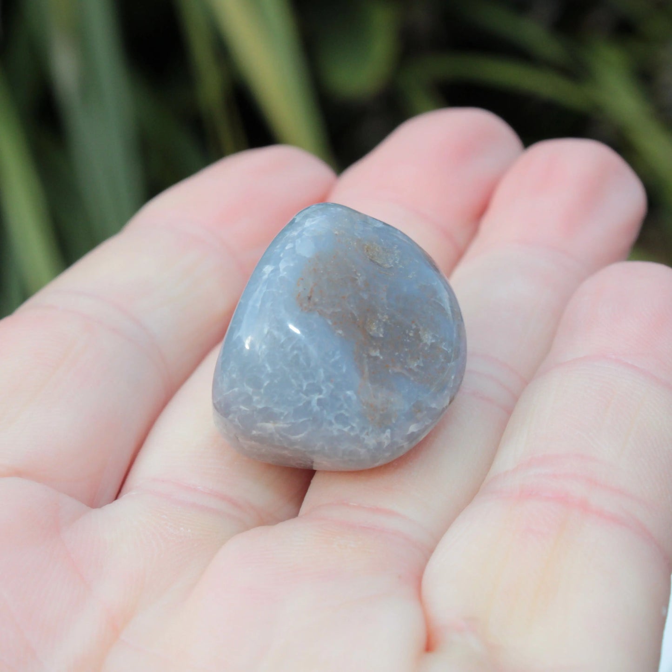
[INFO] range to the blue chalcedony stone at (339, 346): 12.3cm
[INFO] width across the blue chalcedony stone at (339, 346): 2.9cm
